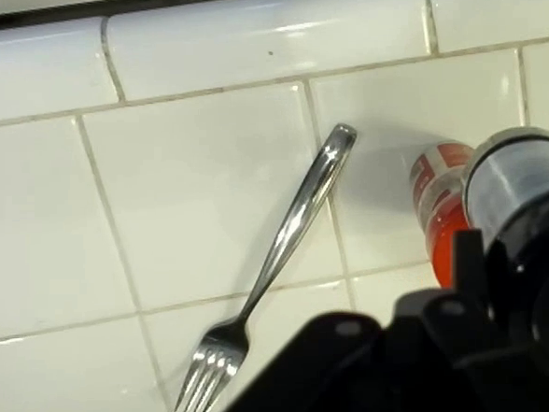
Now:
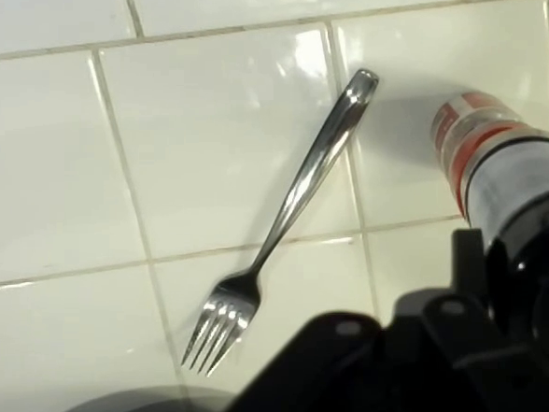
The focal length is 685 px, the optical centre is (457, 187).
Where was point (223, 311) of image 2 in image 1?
[212, 359]
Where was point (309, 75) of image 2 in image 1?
[289, 132]
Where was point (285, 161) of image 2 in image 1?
[268, 215]
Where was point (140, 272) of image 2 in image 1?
[131, 324]
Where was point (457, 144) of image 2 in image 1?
[434, 203]
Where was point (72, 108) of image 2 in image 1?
[58, 172]
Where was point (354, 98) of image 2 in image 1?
[333, 153]
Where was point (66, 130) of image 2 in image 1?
[53, 192]
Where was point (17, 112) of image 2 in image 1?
[4, 177]
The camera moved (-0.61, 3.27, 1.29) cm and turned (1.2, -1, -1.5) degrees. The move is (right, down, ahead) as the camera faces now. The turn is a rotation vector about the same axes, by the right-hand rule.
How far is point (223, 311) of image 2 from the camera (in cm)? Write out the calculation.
Match in image 1: (212, 359)
Lens distortion: small
Corrected for the turn = (212, 359) rotated by (-1.2, 1, 1.5) degrees = (220, 367)
Parallax in y = 367 - 311 = 56 px
Pixels from centre = 367 - 187 = 180 px
Depth = (focal length * move down - pixels from centre * move ahead) / parallax = (685 * 3.27 - 180 * 1.29) / 56 = (2239.95 - 232.2) / 56 = 2007.75 / 56 = 35.9 cm
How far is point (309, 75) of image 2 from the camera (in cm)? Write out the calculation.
Match in image 1: (289, 132)
Lens distortion: small
Corrected for the turn = (289, 132) rotated by (-1.2, 1, 1.5) degrees = (303, 142)
Parallax in y = 142 - 75 = 67 px
Pixels from centre = 142 - 187 = -45 px
Depth = (focal length * move down - pixels from centre * move ahead) / parallax = (685 * 3.27 - (-45) * 1.29) / 67 = (2239.95 - (-58.05)) / 67 = 2298 / 67 = 34.3 cm
